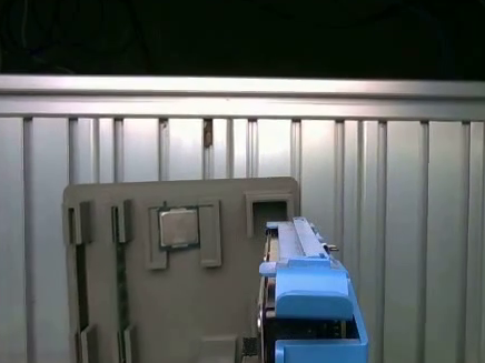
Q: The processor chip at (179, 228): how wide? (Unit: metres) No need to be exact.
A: I'd say 0.03 metres.
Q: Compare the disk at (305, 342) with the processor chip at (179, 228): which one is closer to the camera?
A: The disk is closer to the camera.
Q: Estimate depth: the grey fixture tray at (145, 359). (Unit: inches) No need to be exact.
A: Somewhere near 15 inches.
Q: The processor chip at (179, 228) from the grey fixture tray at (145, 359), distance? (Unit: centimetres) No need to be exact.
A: The distance is about 12 centimetres.
